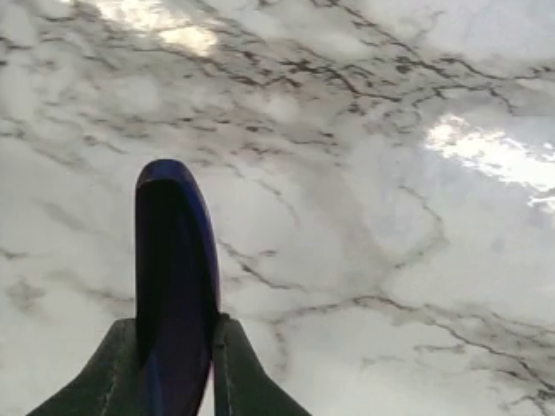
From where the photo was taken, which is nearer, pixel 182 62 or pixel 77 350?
pixel 182 62

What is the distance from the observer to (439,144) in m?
0.19

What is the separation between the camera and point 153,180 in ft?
0.39

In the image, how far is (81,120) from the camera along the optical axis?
204 mm

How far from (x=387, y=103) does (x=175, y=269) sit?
87mm

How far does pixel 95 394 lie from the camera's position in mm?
96

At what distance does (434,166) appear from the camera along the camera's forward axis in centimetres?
19.6

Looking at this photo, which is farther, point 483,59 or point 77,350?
point 77,350

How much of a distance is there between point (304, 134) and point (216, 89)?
0.03 metres

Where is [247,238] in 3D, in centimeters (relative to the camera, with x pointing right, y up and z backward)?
(-1.0, -1.0, -21.7)

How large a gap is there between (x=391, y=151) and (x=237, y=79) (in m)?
0.05

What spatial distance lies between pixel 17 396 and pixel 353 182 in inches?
6.80

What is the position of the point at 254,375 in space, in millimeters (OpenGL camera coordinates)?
(-4, -27, -108)

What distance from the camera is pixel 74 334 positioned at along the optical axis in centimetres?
24.9

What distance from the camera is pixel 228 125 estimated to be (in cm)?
19.9

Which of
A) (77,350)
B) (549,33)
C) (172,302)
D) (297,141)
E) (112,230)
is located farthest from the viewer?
(77,350)

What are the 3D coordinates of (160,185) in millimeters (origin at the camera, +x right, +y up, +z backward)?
(-21, 4, -119)

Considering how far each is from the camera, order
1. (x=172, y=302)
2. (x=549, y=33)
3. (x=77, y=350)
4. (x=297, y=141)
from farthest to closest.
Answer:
(x=77, y=350)
(x=297, y=141)
(x=549, y=33)
(x=172, y=302)

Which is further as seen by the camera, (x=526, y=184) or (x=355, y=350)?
(x=355, y=350)

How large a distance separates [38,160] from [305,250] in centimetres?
9.1

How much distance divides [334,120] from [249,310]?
0.245 ft

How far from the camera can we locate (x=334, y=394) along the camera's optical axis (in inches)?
9.60

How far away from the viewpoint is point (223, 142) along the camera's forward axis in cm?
20.2
